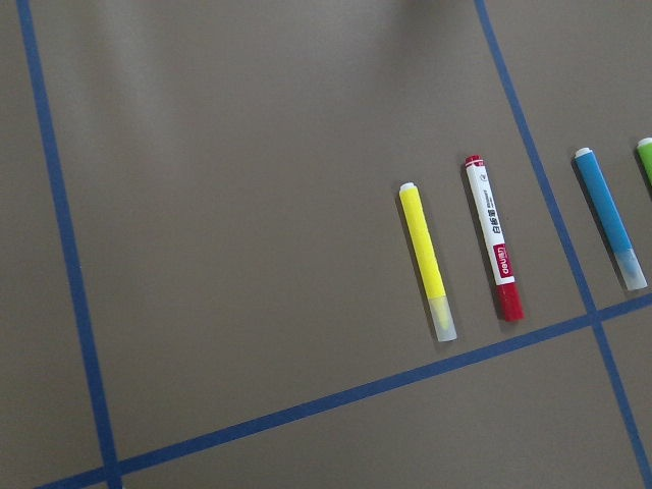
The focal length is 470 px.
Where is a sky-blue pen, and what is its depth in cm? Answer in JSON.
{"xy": [610, 216], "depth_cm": 41.9}
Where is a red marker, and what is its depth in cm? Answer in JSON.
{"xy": [494, 237], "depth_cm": 39.6}
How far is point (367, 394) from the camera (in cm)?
37.1
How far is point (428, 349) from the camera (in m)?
0.385
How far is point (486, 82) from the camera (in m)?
0.439
